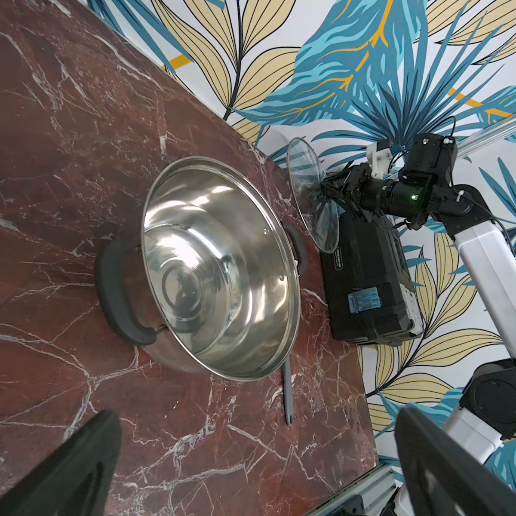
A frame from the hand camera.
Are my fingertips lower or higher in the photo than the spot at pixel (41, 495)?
higher
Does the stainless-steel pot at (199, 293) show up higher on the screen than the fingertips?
yes
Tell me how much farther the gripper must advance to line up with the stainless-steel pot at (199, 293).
approximately 12.2 inches
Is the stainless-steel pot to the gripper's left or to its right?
left
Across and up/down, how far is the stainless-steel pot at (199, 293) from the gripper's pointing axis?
left: 3.5 inches, then down: 6.2 inches
